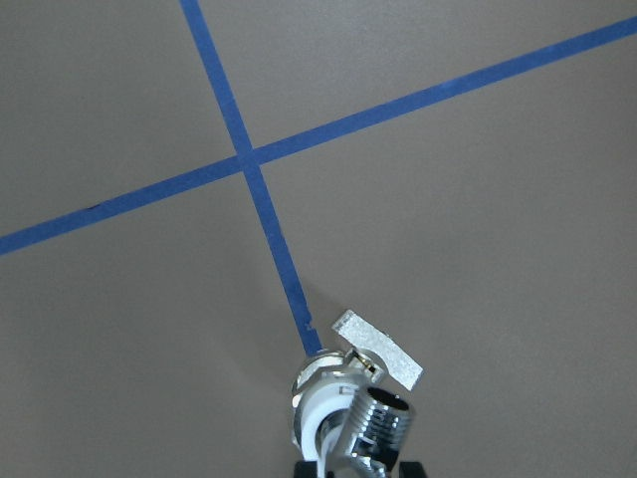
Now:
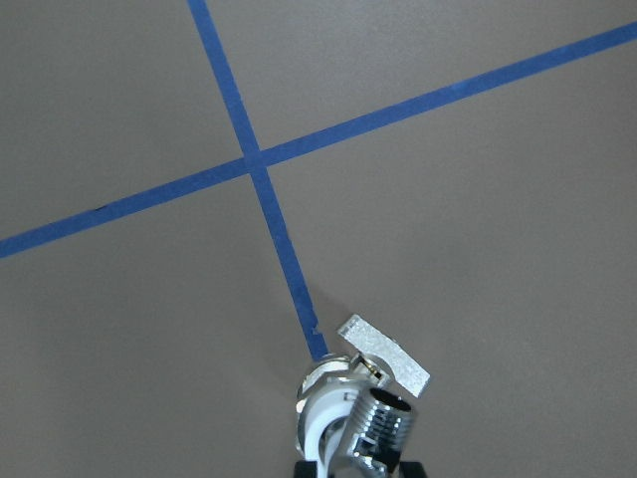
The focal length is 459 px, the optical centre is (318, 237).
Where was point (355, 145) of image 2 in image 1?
[347, 143]
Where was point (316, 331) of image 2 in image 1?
[309, 326]
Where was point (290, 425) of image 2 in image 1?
[284, 419]
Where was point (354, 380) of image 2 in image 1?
[349, 374]
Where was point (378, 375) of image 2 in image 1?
[372, 369]
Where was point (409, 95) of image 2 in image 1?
[400, 93]
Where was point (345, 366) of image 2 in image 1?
[340, 361]
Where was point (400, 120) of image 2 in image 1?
[391, 119]
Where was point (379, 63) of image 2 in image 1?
[370, 62]
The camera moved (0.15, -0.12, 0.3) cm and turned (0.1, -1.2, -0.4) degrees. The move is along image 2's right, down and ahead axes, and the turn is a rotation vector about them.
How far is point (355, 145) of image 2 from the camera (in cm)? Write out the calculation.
In image 1: (347, 143)
Lens distortion: small
With the camera's turn undone = (347, 143) rotated by (-0.1, 1.2, 0.4) degrees = (357, 144)
Parallax in x = 357 − 355 = 2 px, too small to triangulate
Depth by eye ≈ 26.6 cm
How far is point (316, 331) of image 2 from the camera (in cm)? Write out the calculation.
In image 1: (309, 326)
Lens distortion: small
With the camera's turn undone = (309, 326) rotated by (-0.1, 1.2, 0.4) degrees = (318, 327)
Parallax in y = 327 − 331 = -4 px, too small to triangulate
Depth by eye ≈ 26.1 cm
